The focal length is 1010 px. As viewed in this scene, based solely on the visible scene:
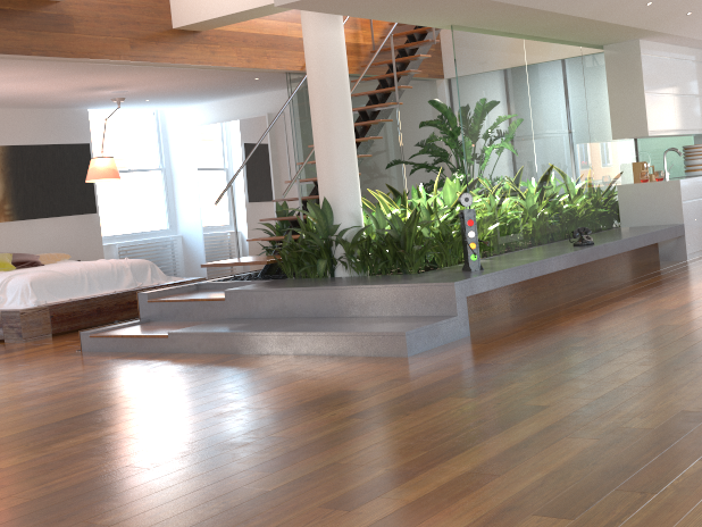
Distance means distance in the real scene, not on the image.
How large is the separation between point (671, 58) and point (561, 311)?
15.5ft

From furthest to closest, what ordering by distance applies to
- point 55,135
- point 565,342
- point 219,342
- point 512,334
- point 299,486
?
point 55,135 → point 219,342 → point 512,334 → point 565,342 → point 299,486

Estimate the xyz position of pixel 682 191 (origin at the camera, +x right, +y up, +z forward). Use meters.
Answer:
(3.31, 0.72, 9.89)

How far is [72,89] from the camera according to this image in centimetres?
1037

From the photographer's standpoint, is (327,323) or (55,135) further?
(55,135)

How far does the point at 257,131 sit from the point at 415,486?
942 cm

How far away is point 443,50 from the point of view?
12.0 metres

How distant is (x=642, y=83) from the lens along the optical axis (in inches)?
392

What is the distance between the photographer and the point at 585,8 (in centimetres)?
794

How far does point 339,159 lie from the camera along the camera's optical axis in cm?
783

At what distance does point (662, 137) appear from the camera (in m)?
11.4

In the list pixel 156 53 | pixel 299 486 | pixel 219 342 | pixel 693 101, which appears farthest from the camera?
pixel 693 101

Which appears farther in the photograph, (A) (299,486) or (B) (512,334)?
(B) (512,334)

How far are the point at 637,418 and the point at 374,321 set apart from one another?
2.84 meters

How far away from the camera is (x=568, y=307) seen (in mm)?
7467

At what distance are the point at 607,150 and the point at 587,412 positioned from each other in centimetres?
642

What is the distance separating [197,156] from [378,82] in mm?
3084

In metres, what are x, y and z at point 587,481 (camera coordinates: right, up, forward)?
(0.78, -0.71, 3.30)

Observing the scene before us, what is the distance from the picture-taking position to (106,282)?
10.1 metres

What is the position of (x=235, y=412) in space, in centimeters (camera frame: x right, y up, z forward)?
(-56, -73, 502)

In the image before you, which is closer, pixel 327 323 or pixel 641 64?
pixel 327 323

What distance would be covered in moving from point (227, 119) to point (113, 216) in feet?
6.22

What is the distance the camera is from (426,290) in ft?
21.8
